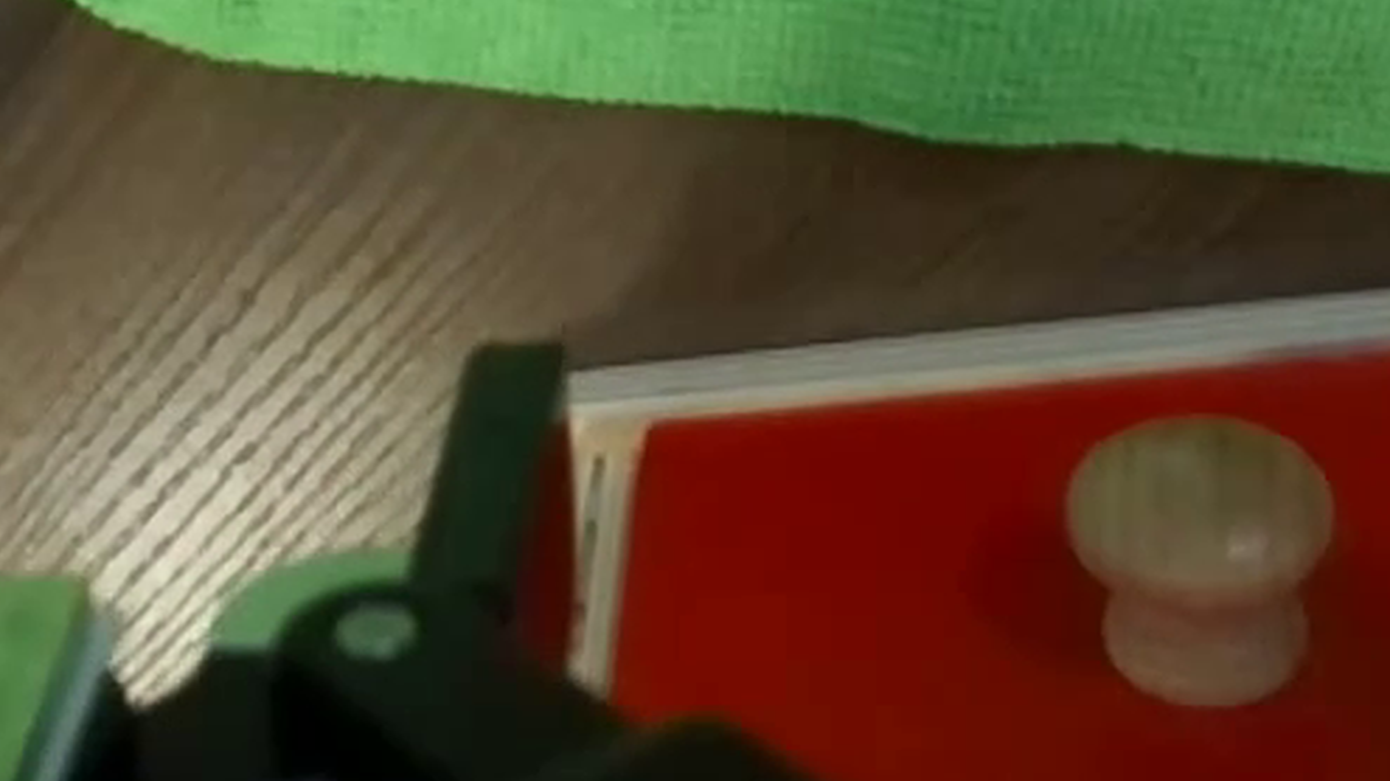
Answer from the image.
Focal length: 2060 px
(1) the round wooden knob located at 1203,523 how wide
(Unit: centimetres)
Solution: Best guess: 2.1 centimetres.
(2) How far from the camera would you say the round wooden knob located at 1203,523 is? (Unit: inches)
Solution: 7.2 inches from the camera.
